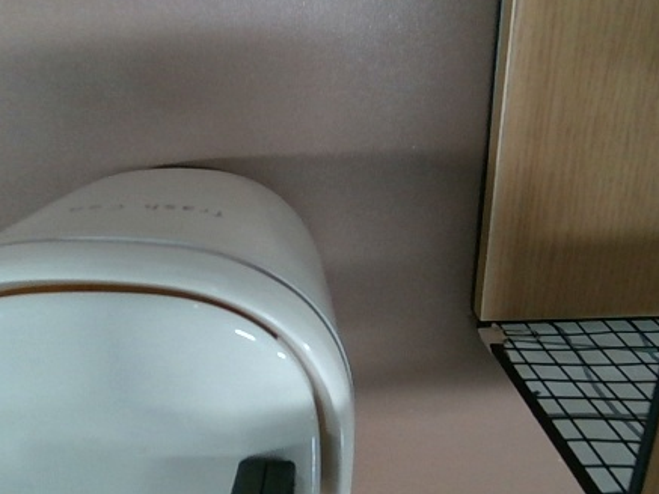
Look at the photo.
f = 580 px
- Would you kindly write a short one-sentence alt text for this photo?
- A white trash can stands on a plain floor near a wood-grain panel and a black wire grid, seen from above.
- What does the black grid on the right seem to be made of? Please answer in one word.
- Metal
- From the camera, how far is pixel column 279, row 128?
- Roughly 26cm from the viewpoint.
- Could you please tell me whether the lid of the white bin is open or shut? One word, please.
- Shut
